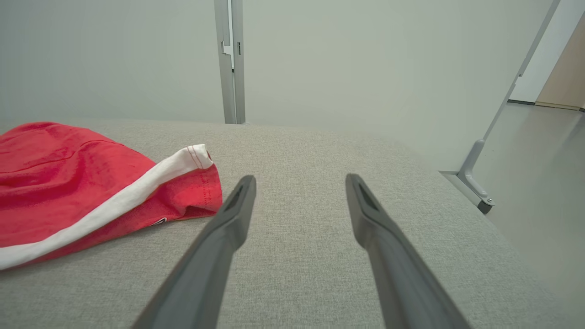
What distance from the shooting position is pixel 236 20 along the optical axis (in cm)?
66.9

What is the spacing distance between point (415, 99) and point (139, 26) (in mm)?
928

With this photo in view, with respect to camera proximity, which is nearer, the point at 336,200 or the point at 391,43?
the point at 336,200

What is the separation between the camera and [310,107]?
81.7cm

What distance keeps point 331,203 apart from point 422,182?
0.18 m

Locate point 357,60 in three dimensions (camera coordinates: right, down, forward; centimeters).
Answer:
(21.9, -34.1, 74.0)

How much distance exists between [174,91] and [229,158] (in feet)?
1.78

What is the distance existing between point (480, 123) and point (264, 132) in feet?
2.94

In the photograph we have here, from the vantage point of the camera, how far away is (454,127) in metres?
0.87

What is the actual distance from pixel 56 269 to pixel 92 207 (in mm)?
62

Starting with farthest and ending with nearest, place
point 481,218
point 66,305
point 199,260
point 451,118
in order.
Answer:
point 451,118 > point 481,218 > point 66,305 > point 199,260

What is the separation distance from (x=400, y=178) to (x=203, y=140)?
341 millimetres

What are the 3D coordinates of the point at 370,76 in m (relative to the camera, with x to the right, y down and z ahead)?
(0.272, -0.298, 0.768)

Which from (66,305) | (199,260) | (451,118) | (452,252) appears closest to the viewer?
(199,260)

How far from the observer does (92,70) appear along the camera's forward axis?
2.286 feet

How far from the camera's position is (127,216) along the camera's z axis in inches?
8.36

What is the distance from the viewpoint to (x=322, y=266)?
220 mm

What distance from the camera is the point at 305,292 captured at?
20.0 cm

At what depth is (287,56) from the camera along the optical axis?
28.57 inches

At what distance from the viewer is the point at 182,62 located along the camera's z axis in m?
0.70

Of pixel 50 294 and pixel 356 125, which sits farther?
pixel 356 125

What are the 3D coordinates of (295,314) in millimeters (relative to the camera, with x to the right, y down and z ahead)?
(3, 126, 187)

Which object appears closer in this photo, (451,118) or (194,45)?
(194,45)
